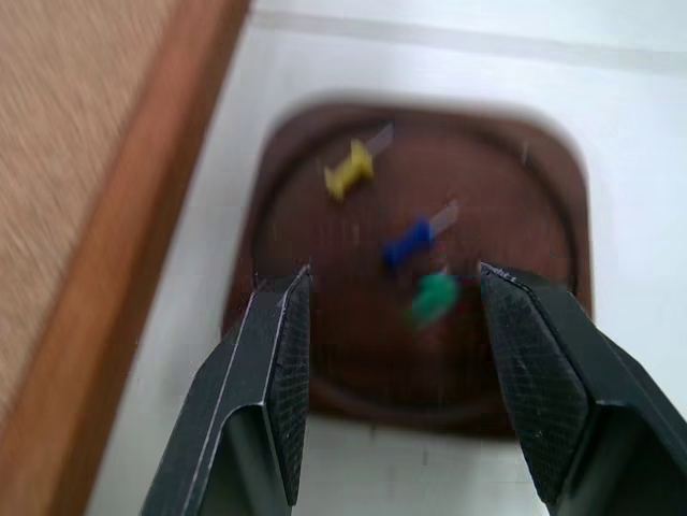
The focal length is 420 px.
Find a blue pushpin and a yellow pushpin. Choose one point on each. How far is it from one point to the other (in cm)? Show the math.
Blue pushpin: pixel (421, 237), depth ~ 10.9 cm
Yellow pushpin: pixel (356, 167), depth ~ 11.7 cm
Gap across the image ~ 2.6 cm
Depth gap = 11.7 - 10.9 = 0.8 cm
Distance = sqrt(gap across the image**2 + depth gap**2) = sqrt(2.6**2 + 0.8**2) = 2.7 cm
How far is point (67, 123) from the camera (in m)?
0.119
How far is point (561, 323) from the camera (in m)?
0.069
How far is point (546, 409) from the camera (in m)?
0.068
